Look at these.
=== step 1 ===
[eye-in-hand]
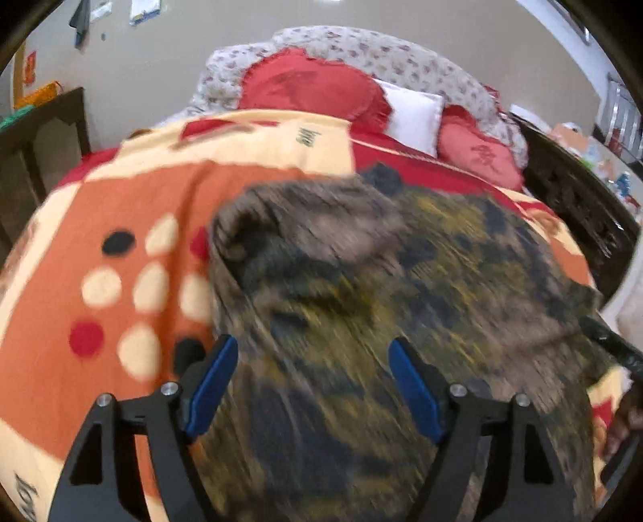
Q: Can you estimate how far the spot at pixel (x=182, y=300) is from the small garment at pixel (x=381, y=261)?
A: 0.134 metres
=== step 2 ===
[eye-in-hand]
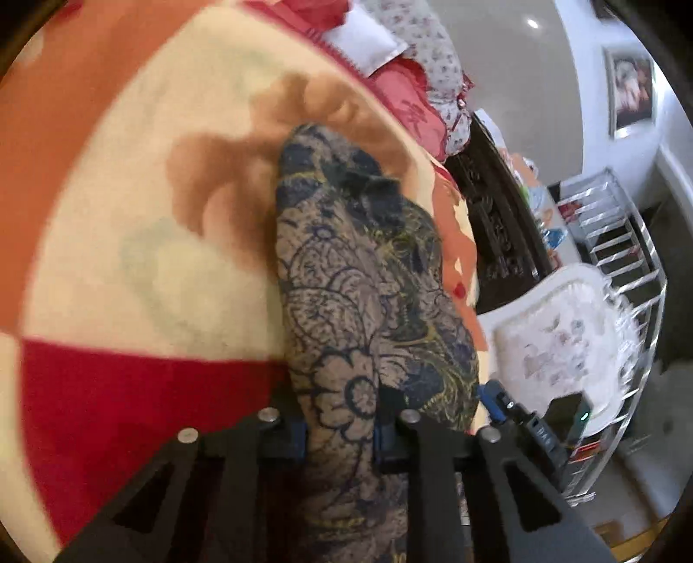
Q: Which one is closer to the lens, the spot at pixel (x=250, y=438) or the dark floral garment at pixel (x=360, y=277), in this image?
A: the spot at pixel (x=250, y=438)
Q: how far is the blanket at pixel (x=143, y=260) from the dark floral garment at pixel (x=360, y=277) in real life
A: 0.088 metres
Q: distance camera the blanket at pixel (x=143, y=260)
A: 0.080 metres
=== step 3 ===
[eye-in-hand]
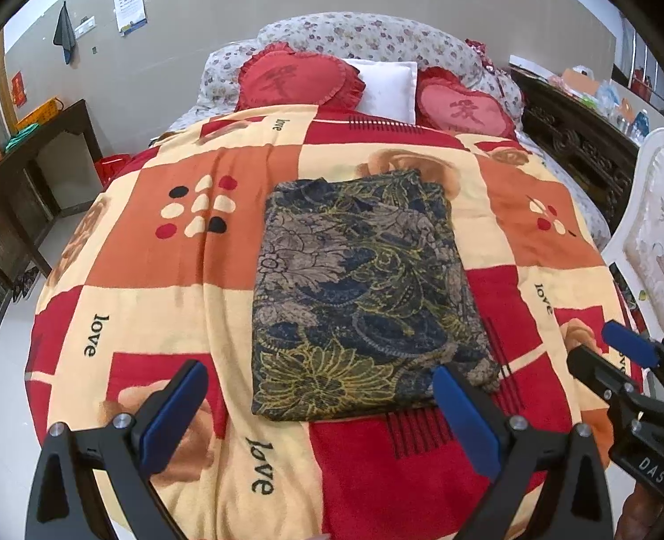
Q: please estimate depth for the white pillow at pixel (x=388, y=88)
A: 0.729 metres
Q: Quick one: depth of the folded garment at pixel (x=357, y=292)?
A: 0.247 metres
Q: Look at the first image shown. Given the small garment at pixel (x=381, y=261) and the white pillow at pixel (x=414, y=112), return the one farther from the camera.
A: the white pillow
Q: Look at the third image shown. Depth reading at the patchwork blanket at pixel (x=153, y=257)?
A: 0.294 metres
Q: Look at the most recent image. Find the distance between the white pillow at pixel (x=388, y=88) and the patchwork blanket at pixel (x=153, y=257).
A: 0.833 metres
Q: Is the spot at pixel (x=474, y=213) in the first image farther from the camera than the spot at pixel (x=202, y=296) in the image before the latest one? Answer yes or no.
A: yes
